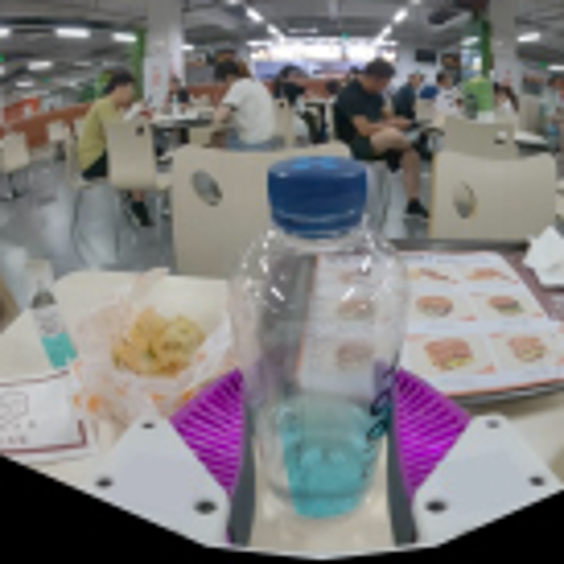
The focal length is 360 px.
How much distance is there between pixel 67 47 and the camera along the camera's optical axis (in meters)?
5.17

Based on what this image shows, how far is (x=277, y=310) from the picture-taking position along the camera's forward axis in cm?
9.1

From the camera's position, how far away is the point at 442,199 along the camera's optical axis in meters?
0.55

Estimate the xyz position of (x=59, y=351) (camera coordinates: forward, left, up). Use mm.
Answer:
(293, 216, -75)

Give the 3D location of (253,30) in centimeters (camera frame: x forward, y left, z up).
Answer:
(608.5, 74.7, 509.1)

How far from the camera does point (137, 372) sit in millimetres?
263

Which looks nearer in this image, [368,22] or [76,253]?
[76,253]

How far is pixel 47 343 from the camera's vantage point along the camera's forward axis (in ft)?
0.94

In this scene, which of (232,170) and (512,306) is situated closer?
(512,306)

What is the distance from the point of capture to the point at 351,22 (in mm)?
5900

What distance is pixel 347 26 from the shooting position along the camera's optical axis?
595.7 centimetres

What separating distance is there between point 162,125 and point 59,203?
2309 millimetres

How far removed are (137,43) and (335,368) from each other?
25.161 feet

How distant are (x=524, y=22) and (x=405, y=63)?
9.353 ft

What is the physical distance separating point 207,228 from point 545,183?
69.0cm

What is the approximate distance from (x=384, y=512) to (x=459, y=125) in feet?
5.38

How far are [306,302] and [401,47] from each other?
8.02 m

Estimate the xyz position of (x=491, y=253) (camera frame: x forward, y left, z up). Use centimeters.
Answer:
(45.5, -30.0, 3.4)

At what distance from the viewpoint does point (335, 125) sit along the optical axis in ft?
7.64

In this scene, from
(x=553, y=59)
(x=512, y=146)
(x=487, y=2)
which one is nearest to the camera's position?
(x=512, y=146)

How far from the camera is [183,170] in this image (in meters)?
0.64

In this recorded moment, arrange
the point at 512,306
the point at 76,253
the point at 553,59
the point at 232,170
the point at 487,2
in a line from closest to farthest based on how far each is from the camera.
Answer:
the point at 512,306 < the point at 232,170 < the point at 76,253 < the point at 487,2 < the point at 553,59

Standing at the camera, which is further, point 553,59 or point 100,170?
point 553,59
